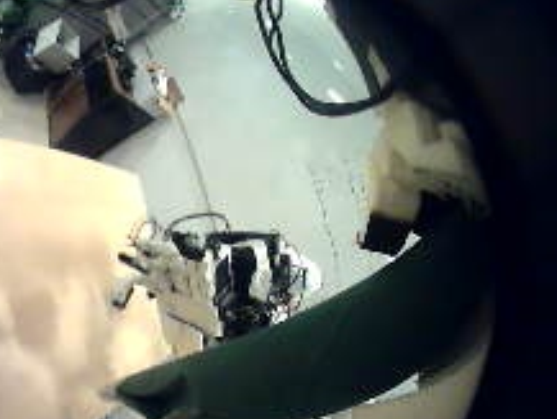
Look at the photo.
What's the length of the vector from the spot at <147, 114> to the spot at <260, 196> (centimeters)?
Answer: 91.2
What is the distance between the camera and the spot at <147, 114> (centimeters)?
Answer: 110.5
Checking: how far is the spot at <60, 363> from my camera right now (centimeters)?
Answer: 11.0
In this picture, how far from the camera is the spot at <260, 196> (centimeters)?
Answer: 113.7
